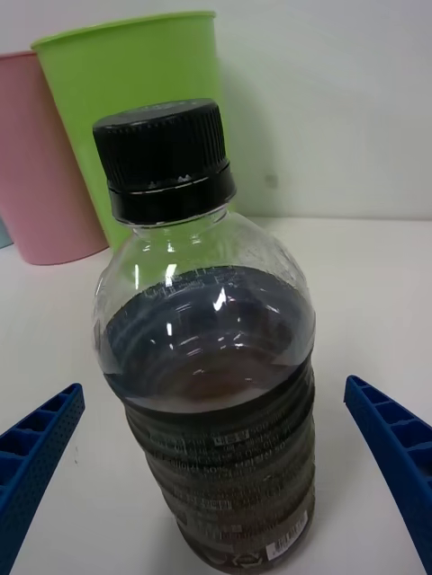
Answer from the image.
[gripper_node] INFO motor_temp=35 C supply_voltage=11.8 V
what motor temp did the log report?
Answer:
The log reported a motor temp of 35 C.
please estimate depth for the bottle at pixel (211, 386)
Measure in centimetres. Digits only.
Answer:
8.7
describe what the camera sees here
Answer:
A clear plastic bottle with a black cap and dark liquid stands on a white surface between two blue gripper fingers, with pink and green containers behind it.
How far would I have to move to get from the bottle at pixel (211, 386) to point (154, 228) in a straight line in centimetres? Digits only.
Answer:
4.1
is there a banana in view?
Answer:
No, there's no banana in view.
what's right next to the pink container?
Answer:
A light green container is right next to the pink one.
